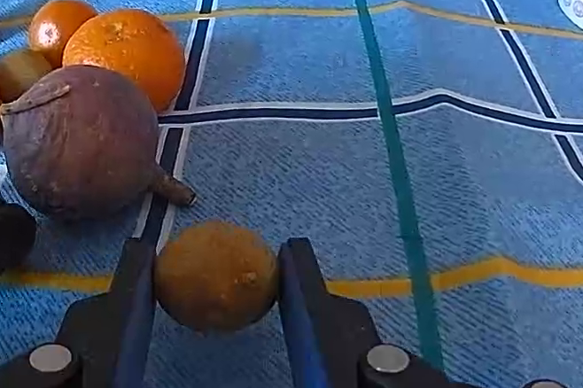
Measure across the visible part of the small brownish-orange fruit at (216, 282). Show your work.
Real size ≈ 2.5 cm
Endpoints: (216, 219), (216, 332)
Size in the image = 332 - 219 = 113 px
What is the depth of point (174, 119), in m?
0.21
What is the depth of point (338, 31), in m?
0.25
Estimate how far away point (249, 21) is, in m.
0.26
